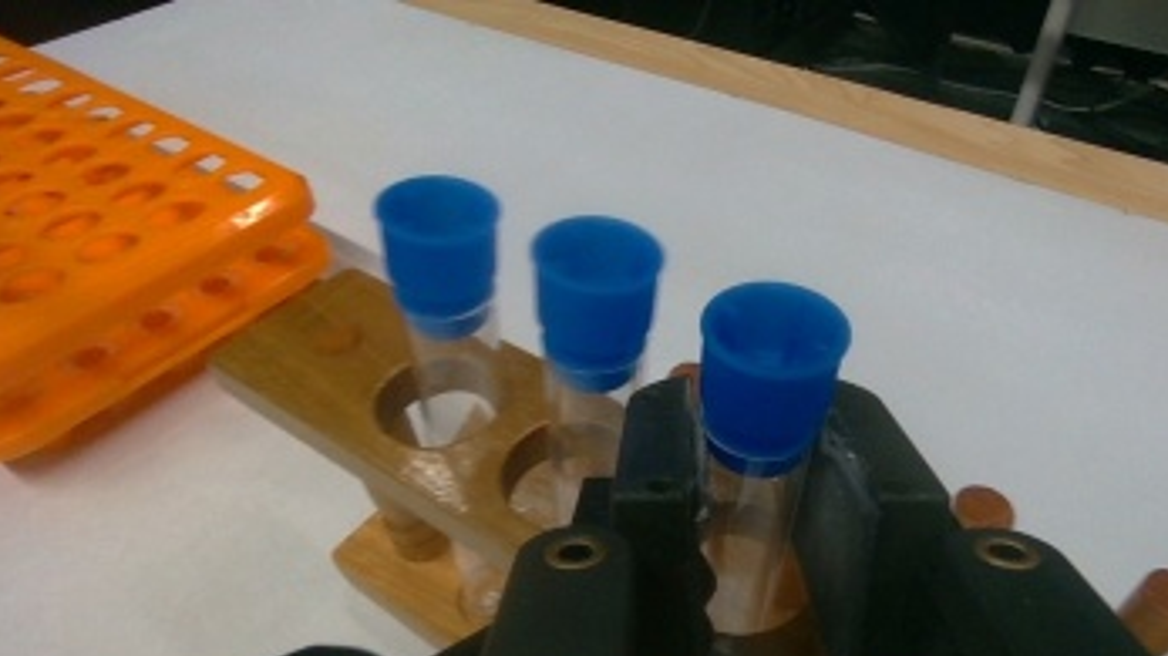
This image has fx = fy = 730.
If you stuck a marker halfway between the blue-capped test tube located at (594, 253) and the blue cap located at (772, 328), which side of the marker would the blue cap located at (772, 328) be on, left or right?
right

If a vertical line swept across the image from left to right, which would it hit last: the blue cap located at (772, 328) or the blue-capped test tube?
the blue cap

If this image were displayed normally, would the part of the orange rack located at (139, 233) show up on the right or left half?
left

